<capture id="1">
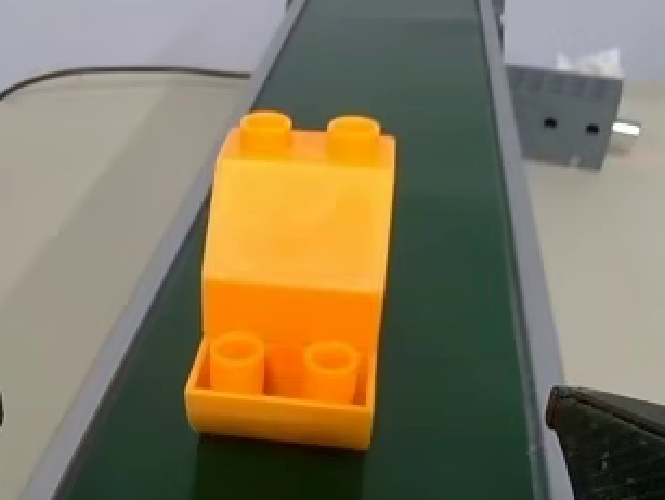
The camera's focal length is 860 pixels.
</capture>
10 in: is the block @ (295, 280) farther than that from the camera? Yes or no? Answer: no
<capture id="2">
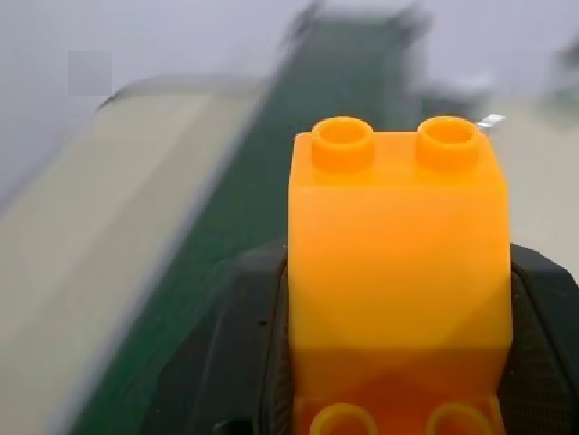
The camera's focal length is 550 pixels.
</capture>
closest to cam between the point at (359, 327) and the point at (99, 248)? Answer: point at (359, 327)
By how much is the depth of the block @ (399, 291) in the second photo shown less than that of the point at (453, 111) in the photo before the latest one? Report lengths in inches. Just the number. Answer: 8.4
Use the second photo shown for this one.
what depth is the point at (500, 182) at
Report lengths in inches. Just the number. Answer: 2.9
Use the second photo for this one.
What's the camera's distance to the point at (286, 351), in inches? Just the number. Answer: 2.8
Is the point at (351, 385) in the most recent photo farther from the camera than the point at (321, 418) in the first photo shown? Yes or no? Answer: no
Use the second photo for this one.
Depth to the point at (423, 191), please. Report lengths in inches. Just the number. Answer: 2.9
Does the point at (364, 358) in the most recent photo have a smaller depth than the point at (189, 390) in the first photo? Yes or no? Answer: yes
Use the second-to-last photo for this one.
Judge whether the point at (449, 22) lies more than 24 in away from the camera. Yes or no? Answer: no
